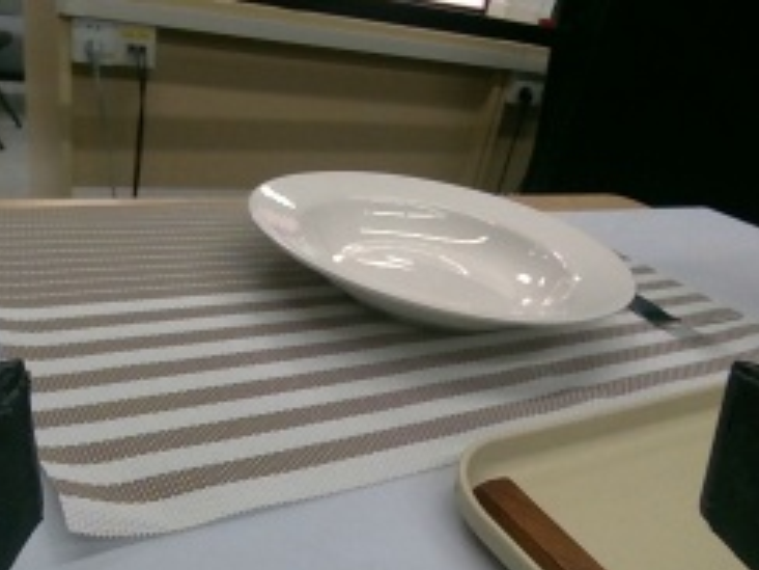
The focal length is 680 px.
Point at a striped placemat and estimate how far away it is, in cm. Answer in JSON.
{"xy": [241, 397], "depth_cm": 26.7}
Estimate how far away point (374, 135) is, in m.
1.81
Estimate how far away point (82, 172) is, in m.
1.51
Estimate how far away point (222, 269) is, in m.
0.37
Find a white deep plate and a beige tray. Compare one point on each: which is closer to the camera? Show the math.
White deep plate: at (446, 256), depth ≈ 42.5 cm
Beige tray: at (611, 471), depth ≈ 25.7 cm
Compare the depths: 25.7 < 42.5
Closer: beige tray
